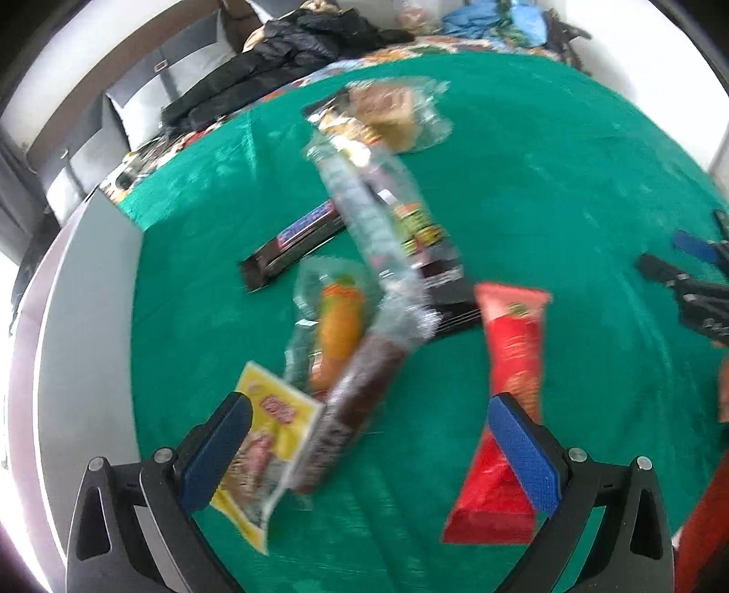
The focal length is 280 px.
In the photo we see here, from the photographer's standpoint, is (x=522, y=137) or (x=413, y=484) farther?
(x=522, y=137)

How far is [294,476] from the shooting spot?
0.12 metres

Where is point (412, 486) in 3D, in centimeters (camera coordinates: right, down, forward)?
(2.3, 9.4, 12.8)

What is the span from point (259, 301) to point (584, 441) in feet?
0.77

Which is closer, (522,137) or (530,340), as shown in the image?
(530,340)

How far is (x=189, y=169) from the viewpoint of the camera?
0.31 meters

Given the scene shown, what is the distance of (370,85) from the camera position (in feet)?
0.65

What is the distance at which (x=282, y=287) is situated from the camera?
0.633 feet

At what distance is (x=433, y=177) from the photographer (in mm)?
211

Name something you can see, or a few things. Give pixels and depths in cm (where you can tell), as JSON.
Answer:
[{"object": "yellow packet", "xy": [269, 438], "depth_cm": 13.3}, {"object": "green cloth", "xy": [570, 191], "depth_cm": 18.3}, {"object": "orange snack", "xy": [339, 329], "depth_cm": 14.3}, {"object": "white box wall", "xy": [78, 319]}, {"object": "dark chocolate bar", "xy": [296, 246], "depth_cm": 19.3}, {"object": "red packet", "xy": [517, 350], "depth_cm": 12.2}]

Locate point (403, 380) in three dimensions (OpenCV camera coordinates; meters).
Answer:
(0.020, 0.038, 0.154)

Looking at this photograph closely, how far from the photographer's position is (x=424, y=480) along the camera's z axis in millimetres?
129

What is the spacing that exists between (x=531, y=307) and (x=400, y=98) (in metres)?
0.20

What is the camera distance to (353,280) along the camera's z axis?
0.16 meters

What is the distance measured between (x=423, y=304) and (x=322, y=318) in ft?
0.18

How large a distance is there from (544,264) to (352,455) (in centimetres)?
17.3

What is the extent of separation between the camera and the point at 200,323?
0.641 ft

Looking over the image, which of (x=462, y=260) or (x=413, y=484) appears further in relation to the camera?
(x=462, y=260)
